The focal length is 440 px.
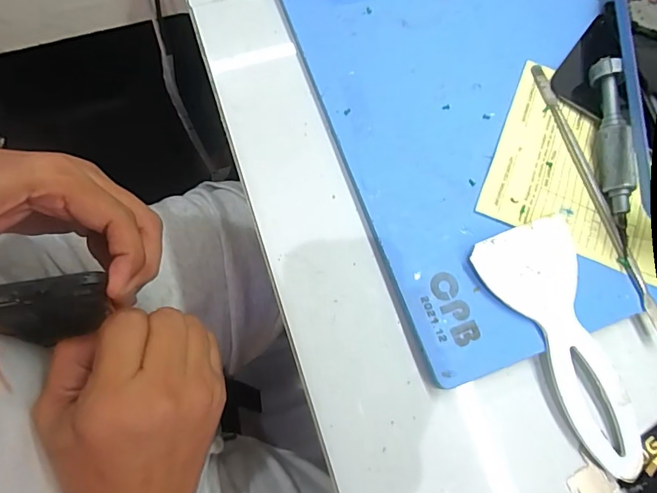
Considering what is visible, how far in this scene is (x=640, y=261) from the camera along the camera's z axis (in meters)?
0.235

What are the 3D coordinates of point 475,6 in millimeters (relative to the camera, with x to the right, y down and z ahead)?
(91, -150, 276)

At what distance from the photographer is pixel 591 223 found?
240 millimetres

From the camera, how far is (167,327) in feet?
0.828

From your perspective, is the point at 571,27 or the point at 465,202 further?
the point at 571,27

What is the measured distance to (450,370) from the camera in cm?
21.2

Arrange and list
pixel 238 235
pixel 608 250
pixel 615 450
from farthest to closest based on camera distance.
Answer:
pixel 238 235 > pixel 608 250 > pixel 615 450

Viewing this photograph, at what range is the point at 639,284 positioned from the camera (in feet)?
0.752

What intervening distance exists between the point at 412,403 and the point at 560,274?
0.099 metres

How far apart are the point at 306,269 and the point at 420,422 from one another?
9.4cm

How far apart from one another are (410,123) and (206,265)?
0.232 metres

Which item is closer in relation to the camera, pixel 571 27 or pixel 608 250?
pixel 608 250

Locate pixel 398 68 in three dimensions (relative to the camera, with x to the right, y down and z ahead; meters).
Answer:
(0.041, -0.104, 0.261)

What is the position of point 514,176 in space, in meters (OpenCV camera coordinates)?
(0.103, -0.038, 0.244)

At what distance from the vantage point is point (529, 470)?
0.700ft

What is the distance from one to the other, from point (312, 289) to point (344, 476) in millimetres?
89

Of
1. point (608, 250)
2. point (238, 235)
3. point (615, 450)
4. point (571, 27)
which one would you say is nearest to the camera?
point (615, 450)

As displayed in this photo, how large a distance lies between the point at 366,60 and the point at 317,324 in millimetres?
156

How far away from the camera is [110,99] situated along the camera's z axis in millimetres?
551

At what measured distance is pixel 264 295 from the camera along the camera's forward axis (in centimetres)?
43.8

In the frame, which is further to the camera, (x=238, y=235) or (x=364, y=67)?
(x=238, y=235)

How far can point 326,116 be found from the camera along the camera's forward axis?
0.818ft

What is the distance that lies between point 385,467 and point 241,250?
0.252 metres
